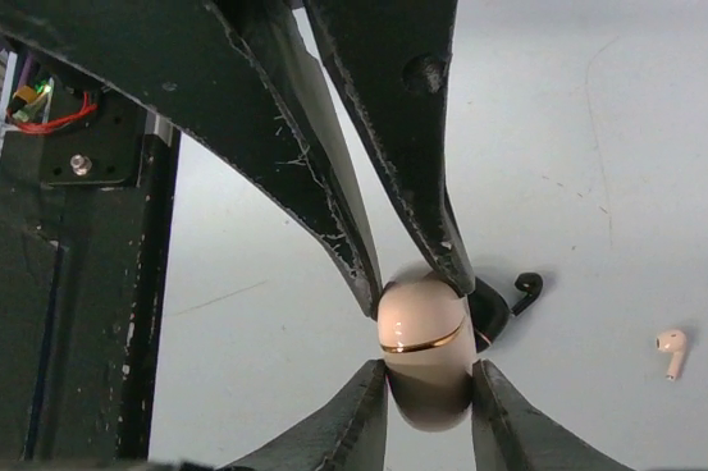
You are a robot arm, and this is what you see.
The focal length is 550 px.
What's the remaining forward stroke to the cream-white earbud near (670,342)?
A) 4.9 inches
B) 7.5 inches
A
Do you need to move left to be aligned with the cream-white earbud near (670,342)?
A) Yes
B) No
B
